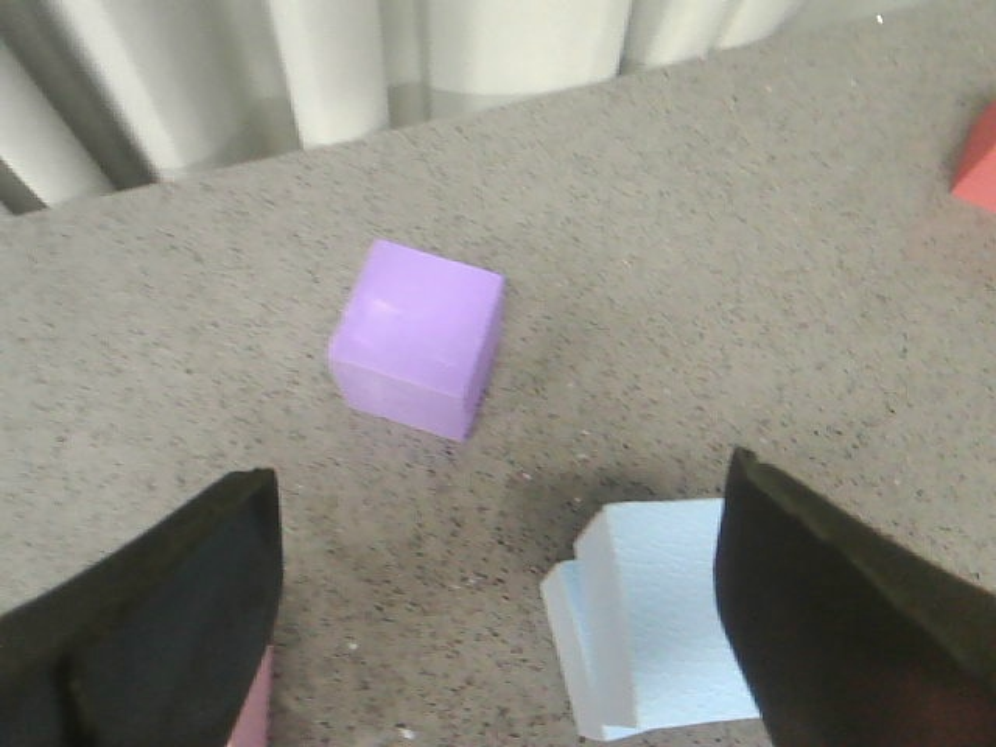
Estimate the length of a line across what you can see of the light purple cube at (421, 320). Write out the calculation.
Physical size ~ 7.8 cm
Opposite edges: (391, 420), (440, 259)
Size in the image = sqrt((440 - 391)**2 + (420 - 259)**2) = 168 px
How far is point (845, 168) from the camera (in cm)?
43.5
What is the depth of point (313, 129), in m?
0.42
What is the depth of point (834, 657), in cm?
8.1
